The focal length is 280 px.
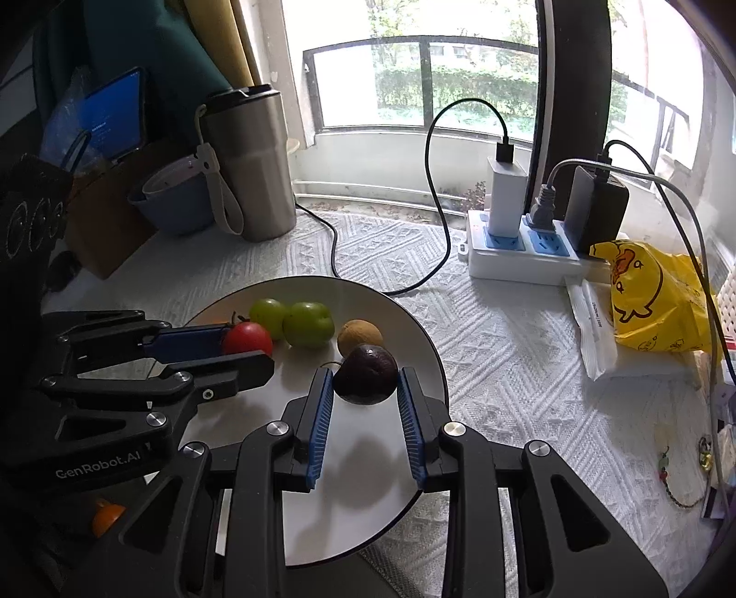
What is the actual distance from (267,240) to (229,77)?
0.659ft

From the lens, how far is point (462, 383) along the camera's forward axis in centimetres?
15.5

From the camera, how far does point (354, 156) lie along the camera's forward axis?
1645mm

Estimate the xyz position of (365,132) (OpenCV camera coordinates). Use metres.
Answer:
(0.004, -1.027, 1.516)

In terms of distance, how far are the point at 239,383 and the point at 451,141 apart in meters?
1.64

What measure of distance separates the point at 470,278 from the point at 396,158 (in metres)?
1.57

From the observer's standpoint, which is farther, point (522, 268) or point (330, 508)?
point (522, 268)

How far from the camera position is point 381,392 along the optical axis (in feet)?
0.37

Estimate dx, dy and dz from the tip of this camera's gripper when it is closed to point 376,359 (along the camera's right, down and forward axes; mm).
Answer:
(4, -13, -14)

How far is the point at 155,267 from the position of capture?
0.28 meters

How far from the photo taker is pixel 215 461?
0.214 ft

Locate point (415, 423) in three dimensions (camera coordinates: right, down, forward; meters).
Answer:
(0.016, 0.039, 0.083)

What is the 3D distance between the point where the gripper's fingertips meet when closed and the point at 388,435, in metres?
0.03

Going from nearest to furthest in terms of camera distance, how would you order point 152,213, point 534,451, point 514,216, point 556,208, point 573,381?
1. point 534,451
2. point 573,381
3. point 514,216
4. point 556,208
5. point 152,213

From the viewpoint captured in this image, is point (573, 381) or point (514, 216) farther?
point (514, 216)

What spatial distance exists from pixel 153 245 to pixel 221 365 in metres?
0.34

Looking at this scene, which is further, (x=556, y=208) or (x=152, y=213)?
(x=152, y=213)

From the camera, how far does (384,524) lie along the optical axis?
81mm

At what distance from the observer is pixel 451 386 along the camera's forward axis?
15.5cm

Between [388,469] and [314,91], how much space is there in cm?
204.8

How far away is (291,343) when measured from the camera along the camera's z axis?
166 millimetres

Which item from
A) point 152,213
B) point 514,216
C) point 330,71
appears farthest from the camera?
point 330,71

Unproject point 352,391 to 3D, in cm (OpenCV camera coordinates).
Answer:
(-0.5, 3.8, 11.4)

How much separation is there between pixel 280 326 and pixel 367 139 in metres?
1.70

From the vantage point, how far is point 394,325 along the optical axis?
161 mm

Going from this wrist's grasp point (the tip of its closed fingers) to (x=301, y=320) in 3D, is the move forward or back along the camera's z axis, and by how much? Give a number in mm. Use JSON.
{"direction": "forward", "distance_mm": 32}

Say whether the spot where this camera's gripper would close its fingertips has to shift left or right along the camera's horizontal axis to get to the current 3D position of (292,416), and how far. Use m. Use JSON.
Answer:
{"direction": "left", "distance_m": 0.025}
